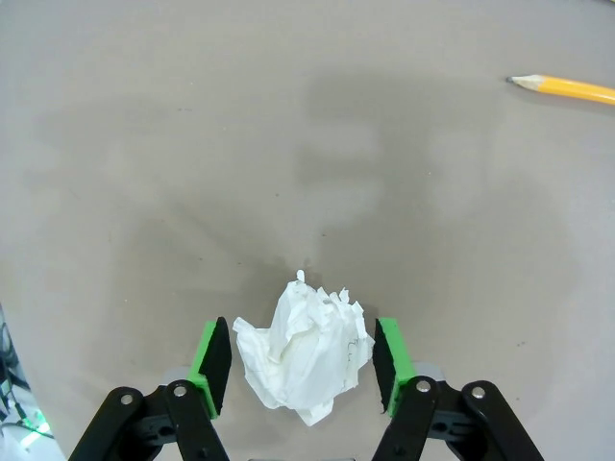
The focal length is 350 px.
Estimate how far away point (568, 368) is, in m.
0.140
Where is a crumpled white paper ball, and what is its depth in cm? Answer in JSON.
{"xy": [305, 360], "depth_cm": 11.6}
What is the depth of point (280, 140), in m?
0.141
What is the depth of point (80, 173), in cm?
16.3
